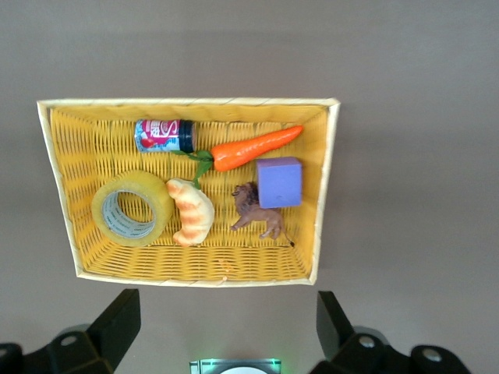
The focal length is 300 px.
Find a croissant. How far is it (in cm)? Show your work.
Position in the image: (195, 206)
Edge pixels: (188, 181), (196, 244)
Span in the image = √((196 − 188)² + (244 − 181)²) = 64 px
Physical span ≈ 10.1 cm
Distance = focal length × physical span / span in the image = 300 × 10.1 / 64 = 47.3 cm
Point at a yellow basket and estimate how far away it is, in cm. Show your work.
Position in the image: (87, 132)
Edge pixels: (58, 192), (326, 192)
Span in the image = 326 − 58 = 268 px
Physical span ≈ 38.5 cm
Distance = focal length × physical span / span in the image = 300 × 38.5 / 268 = 43.1 cm
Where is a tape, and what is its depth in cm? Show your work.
Position in the image: (123, 230)
Edge pixels: (101, 231), (166, 187)
Span in the image = √((166 − 101)² + (231 − 187)²) = 78 px
Physical span ≈ 11.7 cm
Distance = focal length × physical span / span in the image = 300 × 11.7 / 78 = 45.0 cm
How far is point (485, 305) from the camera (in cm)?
57.7
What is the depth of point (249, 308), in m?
0.57
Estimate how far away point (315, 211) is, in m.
0.45
